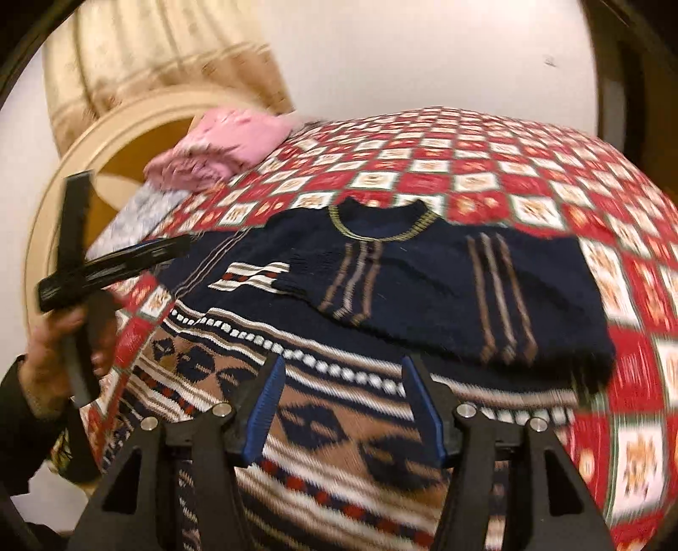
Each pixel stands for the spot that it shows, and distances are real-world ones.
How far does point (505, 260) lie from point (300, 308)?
21.7 cm

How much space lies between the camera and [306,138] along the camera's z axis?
97.3cm

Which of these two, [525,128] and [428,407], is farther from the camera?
[525,128]

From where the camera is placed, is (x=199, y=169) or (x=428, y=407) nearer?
(x=428, y=407)

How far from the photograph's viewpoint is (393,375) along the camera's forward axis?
194 mm

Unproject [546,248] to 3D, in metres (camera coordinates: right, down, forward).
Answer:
(0.220, -0.047, 0.214)

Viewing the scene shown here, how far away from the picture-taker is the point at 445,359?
18.6 cm

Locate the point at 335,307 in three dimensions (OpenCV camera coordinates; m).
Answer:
(-0.006, 0.015, 0.248)

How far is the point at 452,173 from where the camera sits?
441 millimetres

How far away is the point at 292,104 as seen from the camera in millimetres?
1496

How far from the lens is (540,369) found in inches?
5.79

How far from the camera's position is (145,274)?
1.497ft

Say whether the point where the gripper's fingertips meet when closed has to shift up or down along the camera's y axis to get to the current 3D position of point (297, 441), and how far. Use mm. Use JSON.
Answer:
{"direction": "down", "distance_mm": 74}

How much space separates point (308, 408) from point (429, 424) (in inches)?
5.35

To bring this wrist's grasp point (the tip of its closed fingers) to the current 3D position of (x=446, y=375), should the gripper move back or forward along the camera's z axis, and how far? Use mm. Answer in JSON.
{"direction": "forward", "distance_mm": 49}

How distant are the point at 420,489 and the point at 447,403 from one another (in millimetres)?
99

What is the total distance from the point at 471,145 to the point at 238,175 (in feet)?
2.44

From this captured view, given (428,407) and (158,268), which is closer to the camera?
(428,407)

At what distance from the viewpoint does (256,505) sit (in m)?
0.14

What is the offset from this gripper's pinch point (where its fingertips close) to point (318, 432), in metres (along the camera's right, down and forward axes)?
(-0.019, 0.067, 0.042)

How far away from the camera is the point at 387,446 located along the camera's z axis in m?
0.15

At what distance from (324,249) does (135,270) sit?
0.22m

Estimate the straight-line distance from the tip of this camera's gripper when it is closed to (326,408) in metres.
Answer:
0.08

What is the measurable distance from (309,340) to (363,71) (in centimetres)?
197.3

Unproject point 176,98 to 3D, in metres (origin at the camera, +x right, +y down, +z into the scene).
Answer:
(-0.791, -0.924, 0.792)

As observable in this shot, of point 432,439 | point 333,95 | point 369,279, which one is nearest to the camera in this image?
point 432,439

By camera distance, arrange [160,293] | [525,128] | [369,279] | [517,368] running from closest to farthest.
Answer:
[517,368] < [369,279] < [160,293] < [525,128]
